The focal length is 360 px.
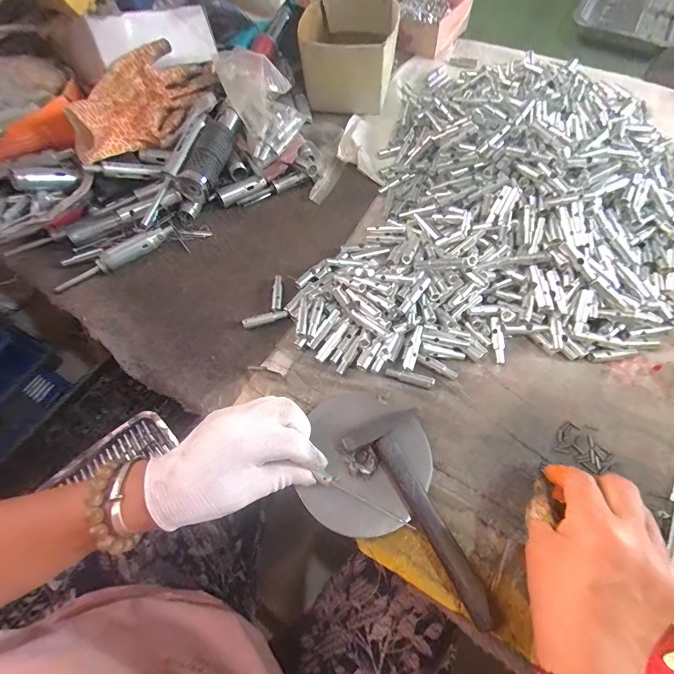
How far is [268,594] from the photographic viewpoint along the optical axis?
781mm

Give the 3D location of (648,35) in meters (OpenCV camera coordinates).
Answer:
(0.580, -0.561, 0.675)

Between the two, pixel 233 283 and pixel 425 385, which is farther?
pixel 233 283

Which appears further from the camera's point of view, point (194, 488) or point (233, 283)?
point (233, 283)

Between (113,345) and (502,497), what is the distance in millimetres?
413

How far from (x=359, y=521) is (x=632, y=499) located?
205mm

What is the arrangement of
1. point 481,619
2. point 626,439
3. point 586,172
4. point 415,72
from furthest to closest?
point 415,72, point 586,172, point 626,439, point 481,619

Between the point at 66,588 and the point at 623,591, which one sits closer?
the point at 623,591

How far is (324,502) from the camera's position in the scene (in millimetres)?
322

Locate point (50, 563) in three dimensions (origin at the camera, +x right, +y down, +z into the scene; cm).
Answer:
(-22.4, 17.8, 28.4)

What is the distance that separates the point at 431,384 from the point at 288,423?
0.514ft

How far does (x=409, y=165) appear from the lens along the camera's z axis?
0.53 meters

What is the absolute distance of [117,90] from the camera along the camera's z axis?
0.45 meters

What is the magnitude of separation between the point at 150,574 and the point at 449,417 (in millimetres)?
397

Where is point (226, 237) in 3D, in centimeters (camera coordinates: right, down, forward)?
(-14.7, -13.3, 48.4)

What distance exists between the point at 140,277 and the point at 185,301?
70mm

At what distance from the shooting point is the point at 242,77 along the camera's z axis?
19.24 inches

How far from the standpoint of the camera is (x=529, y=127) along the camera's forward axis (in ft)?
1.54

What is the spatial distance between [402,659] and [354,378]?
10.74 inches

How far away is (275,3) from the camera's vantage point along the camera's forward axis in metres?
0.54

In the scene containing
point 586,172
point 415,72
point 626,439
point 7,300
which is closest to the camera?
point 626,439

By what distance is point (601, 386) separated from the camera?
385mm

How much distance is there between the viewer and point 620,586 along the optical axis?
0.743 ft
